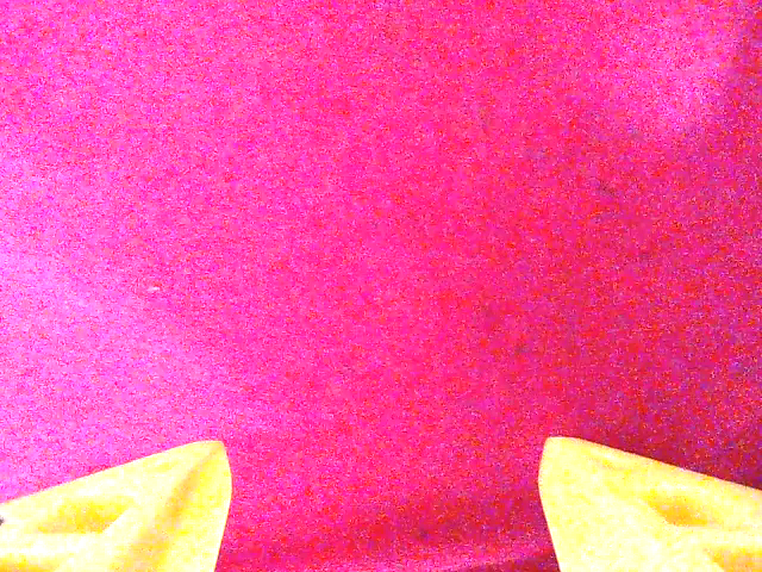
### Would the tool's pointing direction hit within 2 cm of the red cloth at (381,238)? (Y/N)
N

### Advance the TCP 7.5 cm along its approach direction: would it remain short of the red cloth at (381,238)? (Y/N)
N

